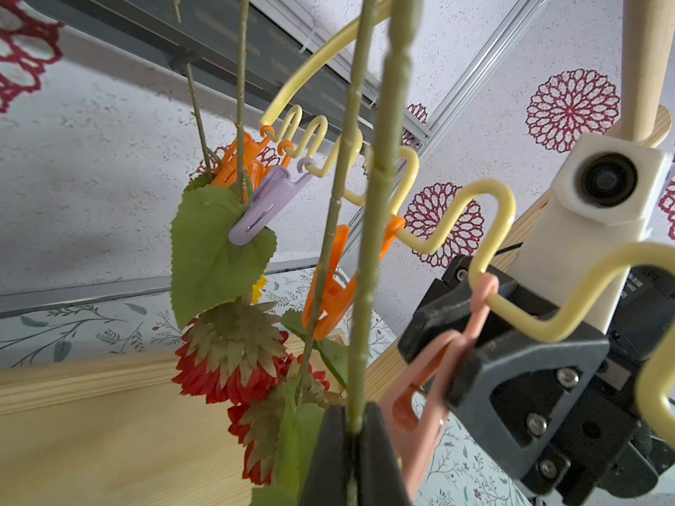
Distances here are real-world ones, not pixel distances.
The spot at pixel <117, 119> lies at a distance from the spot at pixel <440, 497> of about 0.702 m.
In camera coordinates, the spot at pixel <67, 217> has a depth of 0.406 m.
Ranking the spot at pixel <107, 288> and the spot at pixel <117, 119> by depth, the farther comes out as the spot at pixel <107, 288>.
The estimated distance from the spot at pixel <67, 217> to the spot at pixel <43, 386> is 0.179 m.
The estimated depth of the spot at pixel <530, 151> from the camera is 0.718 m.
The spot at pixel <43, 386> lies at roughly 0.329 m from the camera.
The distance from the camera to the spot at pixel <440, 497> exceeds that to the spot at pixel <597, 201> by 0.437 m.
